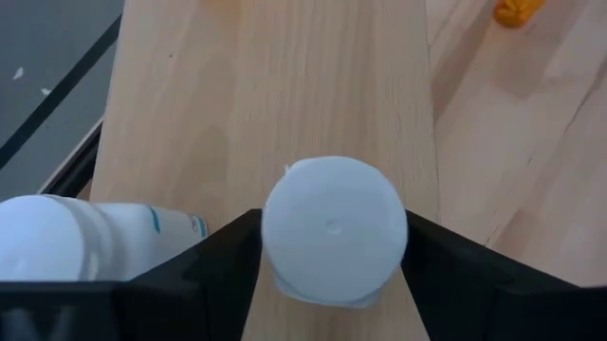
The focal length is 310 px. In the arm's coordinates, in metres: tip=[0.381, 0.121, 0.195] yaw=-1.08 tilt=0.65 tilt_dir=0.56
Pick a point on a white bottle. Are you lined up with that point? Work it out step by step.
White bottle: at (335, 234)
Going straight down, the gripper lands at: (333, 226)
Offset right in the image ≈ 0.000 m
Offset up in the image ≈ -0.006 m
Image right, in the arm's axes = (cos(yaw), sin(yaw)) = (cos(-1.08), sin(-1.08)) = (0.471, -0.882)
Image up, in the arm's axes = (-sin(yaw), cos(yaw)) = (0.882, 0.471)
Move = offset right × image right + offset up × image up = 0.000 × (0.471, -0.882) + (-0.006) × (0.882, 0.471) = (-0.005, -0.003) m
Target = tip + move = (0.381, 0.121) + (-0.005, -0.003) = (0.376, 0.118) m
Length of the move = √((-0.005)² + (-0.003)²) = 0.006 m
Lined up (within 0.02 m)? 0.006 < 0.02, so yes
